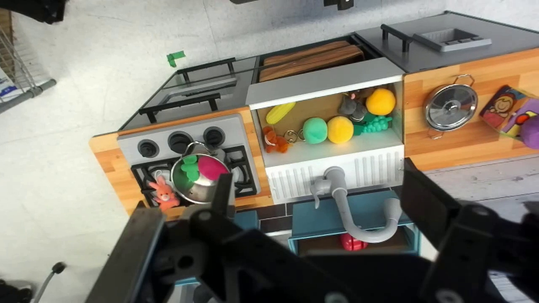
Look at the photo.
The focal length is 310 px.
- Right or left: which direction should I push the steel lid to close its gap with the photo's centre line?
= left
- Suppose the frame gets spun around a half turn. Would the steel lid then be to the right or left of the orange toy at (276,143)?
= left
